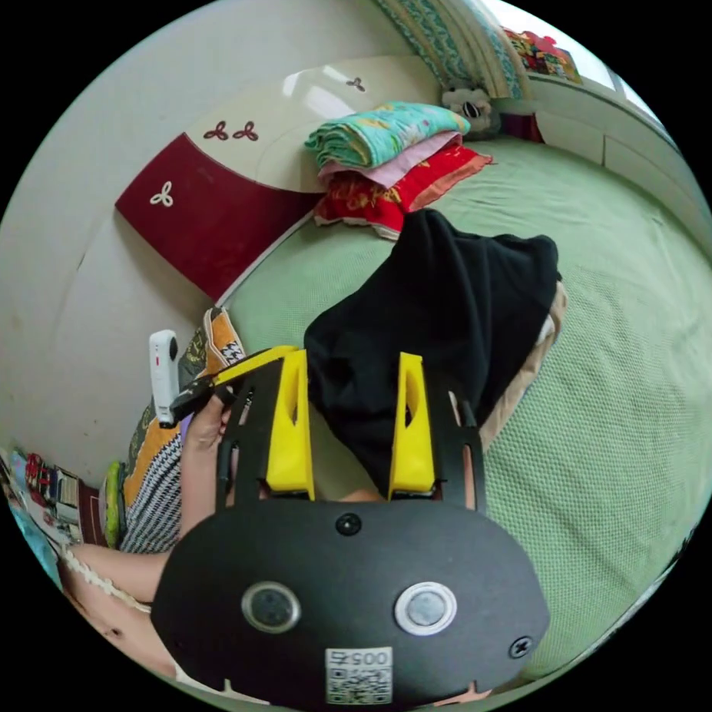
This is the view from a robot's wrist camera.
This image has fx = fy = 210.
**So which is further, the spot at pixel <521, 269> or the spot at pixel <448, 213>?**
spot at pixel <448, 213>

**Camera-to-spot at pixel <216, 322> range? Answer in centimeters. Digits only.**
72.2

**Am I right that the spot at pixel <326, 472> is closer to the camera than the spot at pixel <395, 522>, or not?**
No

